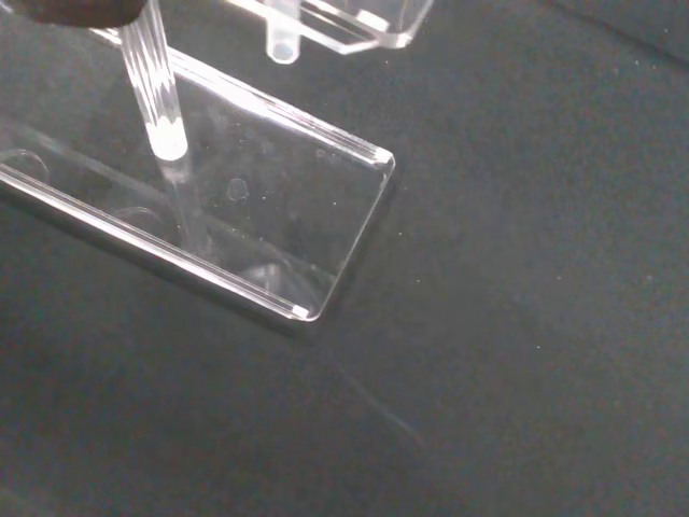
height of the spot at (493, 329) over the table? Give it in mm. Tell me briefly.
Its height is 0 millimeters.
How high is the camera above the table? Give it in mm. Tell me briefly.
It's 290 millimeters up.
